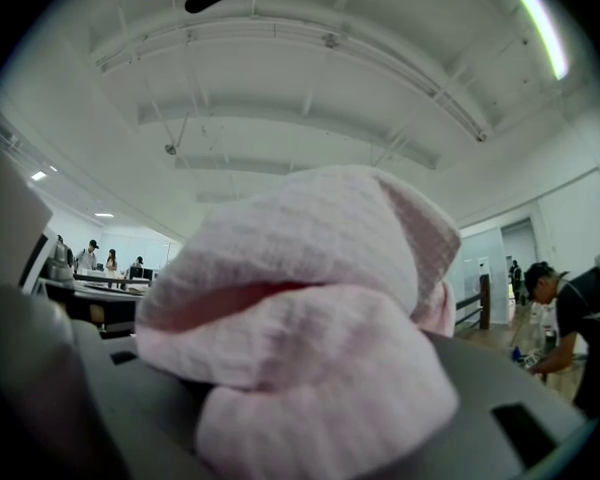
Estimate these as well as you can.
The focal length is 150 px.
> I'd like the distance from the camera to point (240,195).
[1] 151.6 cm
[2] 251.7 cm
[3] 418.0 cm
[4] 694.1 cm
[3] 418.0 cm
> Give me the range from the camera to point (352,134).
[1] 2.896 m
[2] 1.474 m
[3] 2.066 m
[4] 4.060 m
[3] 2.066 m
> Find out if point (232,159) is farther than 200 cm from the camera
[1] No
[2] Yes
[2] Yes
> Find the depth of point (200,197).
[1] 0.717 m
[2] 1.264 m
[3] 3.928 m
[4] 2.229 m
[3] 3.928 m
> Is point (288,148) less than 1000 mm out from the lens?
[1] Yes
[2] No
[2] No
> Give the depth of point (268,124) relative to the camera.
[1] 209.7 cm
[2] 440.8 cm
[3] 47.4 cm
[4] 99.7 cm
[1] 209.7 cm
